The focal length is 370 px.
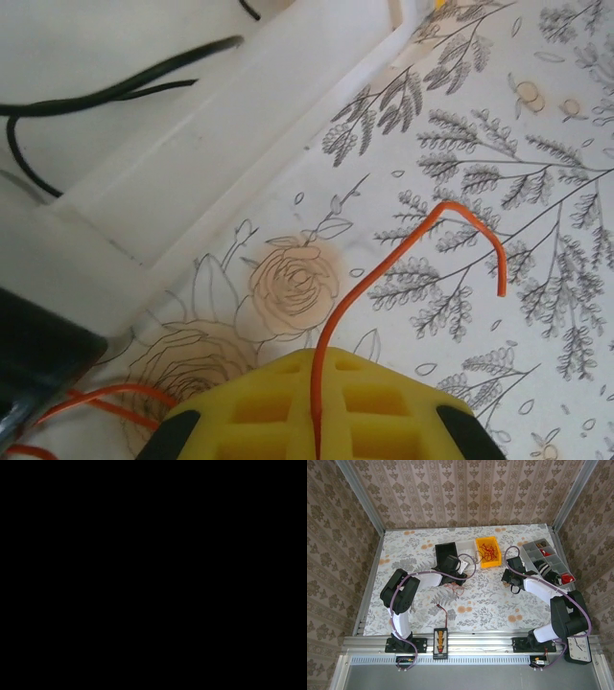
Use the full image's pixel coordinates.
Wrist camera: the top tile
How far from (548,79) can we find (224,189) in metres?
0.145

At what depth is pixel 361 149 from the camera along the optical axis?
12.8 centimetres

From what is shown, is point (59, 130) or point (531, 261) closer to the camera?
point (59, 130)

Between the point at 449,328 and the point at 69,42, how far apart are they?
14.9 cm

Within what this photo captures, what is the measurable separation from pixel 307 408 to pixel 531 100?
0.146 metres

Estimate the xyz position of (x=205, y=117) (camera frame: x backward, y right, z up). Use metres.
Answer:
(-0.073, -0.021, 0.022)

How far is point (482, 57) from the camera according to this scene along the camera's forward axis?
14.6 cm

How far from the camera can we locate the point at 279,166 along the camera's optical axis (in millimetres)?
90

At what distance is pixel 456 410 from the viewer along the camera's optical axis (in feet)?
0.204

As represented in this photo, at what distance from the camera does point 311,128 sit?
0.092 m

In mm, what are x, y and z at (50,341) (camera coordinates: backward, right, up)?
(-66, -46, -20)

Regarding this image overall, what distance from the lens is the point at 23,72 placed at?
4.29 inches

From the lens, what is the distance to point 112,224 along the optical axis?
0.067m

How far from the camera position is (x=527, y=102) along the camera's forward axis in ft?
0.479

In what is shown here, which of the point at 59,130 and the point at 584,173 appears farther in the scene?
the point at 584,173

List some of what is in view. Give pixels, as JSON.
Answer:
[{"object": "thin orange wire", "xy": [373, 274]}]

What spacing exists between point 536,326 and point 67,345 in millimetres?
136

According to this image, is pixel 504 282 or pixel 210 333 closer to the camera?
pixel 210 333
